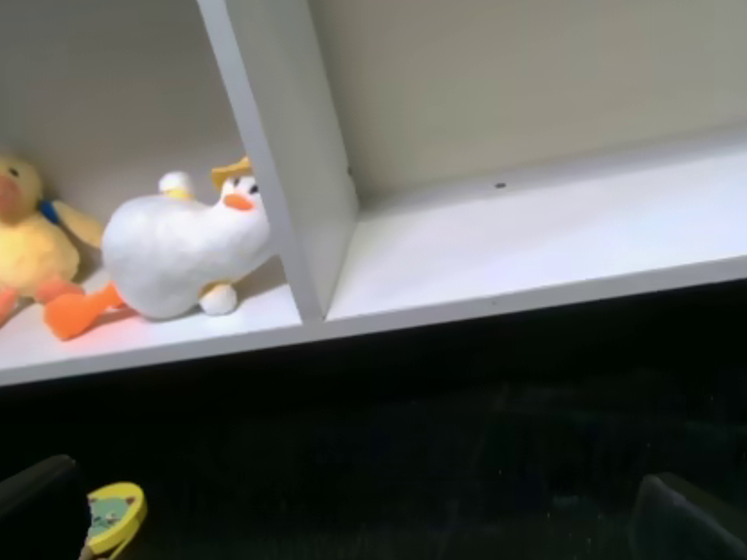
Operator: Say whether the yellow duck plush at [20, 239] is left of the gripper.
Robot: yes
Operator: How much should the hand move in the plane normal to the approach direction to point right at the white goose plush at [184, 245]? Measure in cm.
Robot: 11.1 left; 6.3 down
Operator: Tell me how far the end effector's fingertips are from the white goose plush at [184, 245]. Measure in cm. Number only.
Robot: 27.0
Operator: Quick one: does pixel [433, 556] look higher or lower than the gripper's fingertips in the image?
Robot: lower
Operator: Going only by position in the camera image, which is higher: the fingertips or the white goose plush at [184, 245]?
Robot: the white goose plush at [184, 245]
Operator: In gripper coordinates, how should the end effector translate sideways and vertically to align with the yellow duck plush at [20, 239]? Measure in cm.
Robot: 26.6 left; 9.9 down
